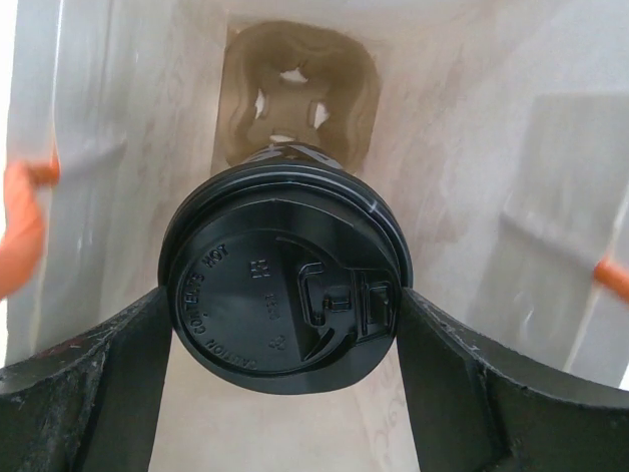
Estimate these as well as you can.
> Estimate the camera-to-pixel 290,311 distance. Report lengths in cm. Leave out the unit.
14.2
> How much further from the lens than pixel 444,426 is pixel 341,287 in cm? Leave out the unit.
3.8
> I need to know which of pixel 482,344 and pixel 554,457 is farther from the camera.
pixel 482,344
